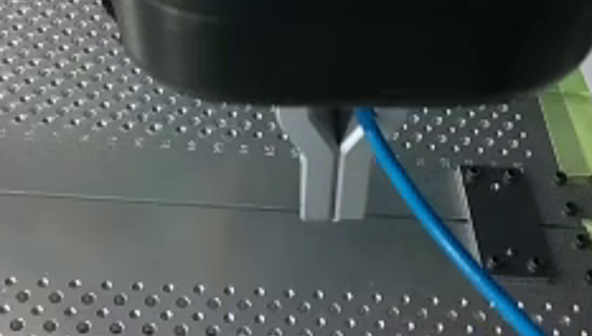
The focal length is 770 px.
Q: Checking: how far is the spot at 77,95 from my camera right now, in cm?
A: 60.0cm
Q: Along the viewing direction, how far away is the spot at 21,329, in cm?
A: 47.7cm
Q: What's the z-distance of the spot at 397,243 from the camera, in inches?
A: 21.9in
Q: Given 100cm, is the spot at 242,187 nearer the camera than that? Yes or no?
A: yes
